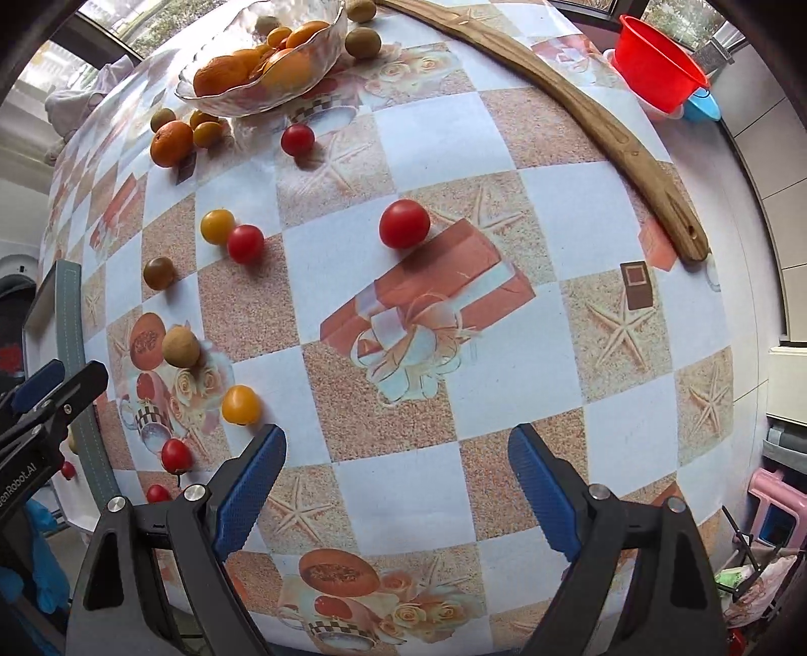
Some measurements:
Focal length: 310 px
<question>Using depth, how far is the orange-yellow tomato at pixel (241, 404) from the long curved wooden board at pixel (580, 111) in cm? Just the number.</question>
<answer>25.2</answer>
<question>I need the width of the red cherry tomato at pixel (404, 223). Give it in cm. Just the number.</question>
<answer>2.2</answer>
